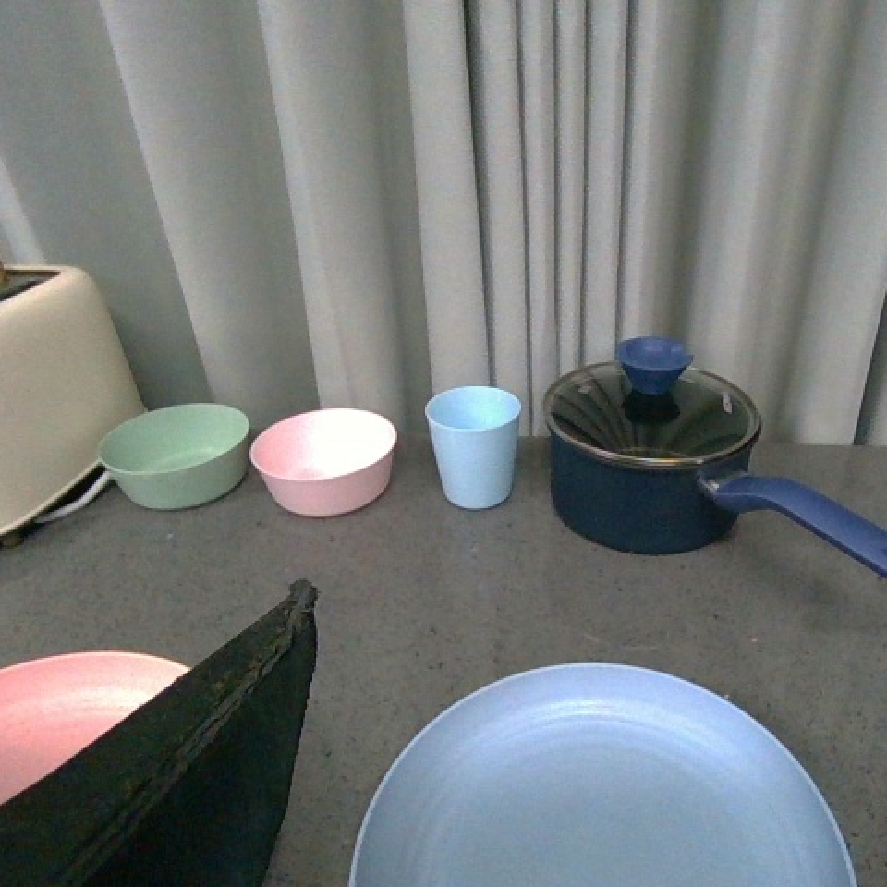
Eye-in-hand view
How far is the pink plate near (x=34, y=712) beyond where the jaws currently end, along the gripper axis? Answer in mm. about 192 mm
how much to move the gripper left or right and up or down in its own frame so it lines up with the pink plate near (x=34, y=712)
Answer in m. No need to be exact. left: 0.29 m, then down: 0.25 m
